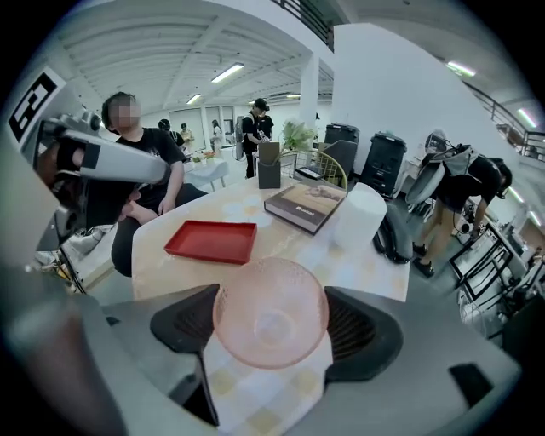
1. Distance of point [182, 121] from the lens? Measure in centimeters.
Roughly 327.6 cm from the viewpoint.
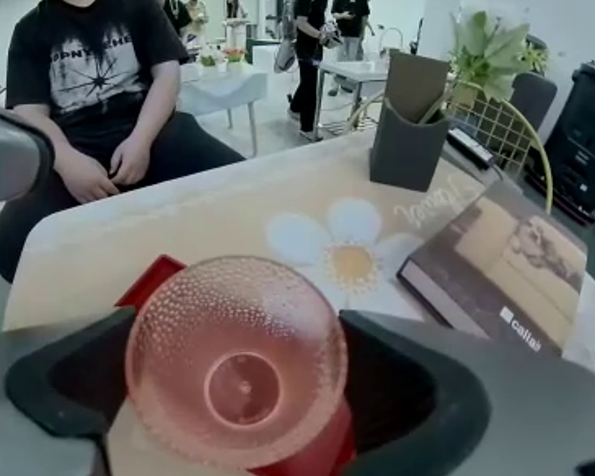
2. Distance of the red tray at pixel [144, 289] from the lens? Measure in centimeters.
Roughly 18.5 cm from the viewpoint.
